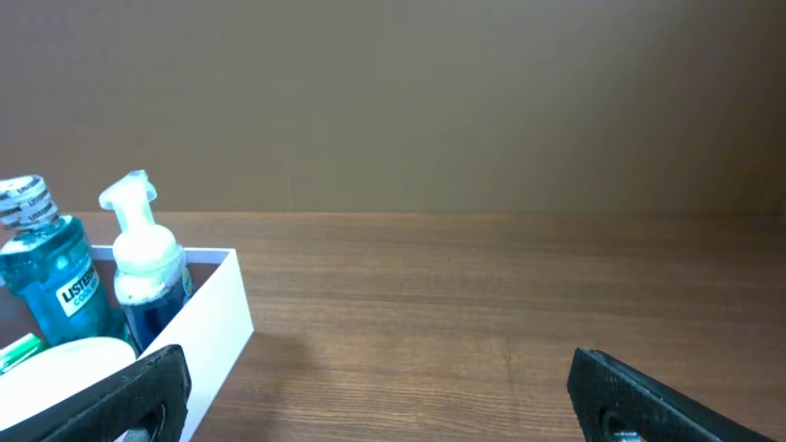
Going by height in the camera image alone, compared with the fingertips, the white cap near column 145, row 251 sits higher.
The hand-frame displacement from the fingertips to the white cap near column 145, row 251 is 7.2 inches to the left, 2.8 inches down and 7.2 inches forward.
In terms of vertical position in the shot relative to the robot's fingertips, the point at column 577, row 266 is further up.
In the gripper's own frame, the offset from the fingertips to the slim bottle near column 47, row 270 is 9.9 inches to the left, 3.2 inches down and 6.8 inches forward.
